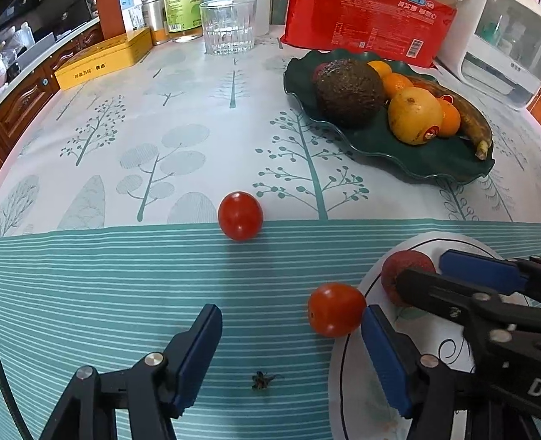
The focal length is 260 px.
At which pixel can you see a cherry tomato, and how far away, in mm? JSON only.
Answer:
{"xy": [335, 310], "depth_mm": 113}

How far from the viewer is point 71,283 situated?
13.8 cm

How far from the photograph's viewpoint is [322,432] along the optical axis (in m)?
0.097

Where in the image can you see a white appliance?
(511,41)

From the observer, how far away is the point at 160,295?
13.7cm

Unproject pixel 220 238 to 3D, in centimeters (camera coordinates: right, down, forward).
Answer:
(-3.1, 1.1, 15.8)

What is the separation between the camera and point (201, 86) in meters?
0.264

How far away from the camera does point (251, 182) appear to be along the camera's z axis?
0.183 meters

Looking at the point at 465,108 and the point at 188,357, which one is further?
the point at 465,108

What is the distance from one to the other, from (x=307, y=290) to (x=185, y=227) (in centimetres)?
8.8

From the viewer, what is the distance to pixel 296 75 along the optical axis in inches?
9.35

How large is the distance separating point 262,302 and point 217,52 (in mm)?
358

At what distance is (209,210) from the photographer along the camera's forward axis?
0.169 m

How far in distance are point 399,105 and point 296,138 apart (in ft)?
0.314

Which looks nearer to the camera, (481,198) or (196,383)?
(196,383)

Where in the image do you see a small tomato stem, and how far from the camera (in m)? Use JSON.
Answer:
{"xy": [263, 379], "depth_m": 0.114}

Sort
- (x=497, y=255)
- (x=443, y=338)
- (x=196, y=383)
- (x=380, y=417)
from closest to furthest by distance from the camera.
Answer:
(x=196, y=383)
(x=380, y=417)
(x=443, y=338)
(x=497, y=255)

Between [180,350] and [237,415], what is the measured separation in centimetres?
6.2

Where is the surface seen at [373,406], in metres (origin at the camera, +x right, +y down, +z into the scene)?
(0.055, 0.100, 0.103)

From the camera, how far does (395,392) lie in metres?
0.061
